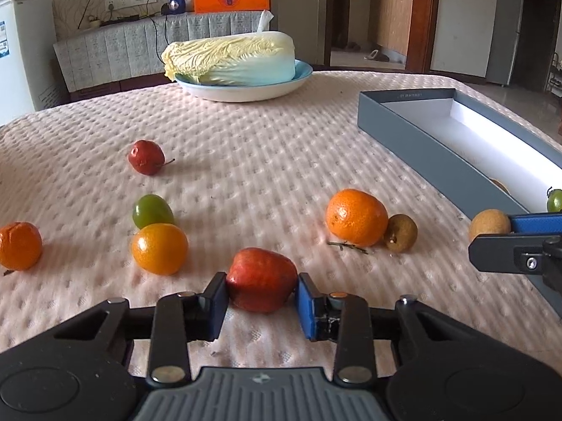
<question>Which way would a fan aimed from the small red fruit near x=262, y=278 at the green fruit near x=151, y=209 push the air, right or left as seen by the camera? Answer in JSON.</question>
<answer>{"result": "left"}</answer>
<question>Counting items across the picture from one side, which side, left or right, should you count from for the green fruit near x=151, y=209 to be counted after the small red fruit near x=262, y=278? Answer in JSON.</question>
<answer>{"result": "right"}</answer>
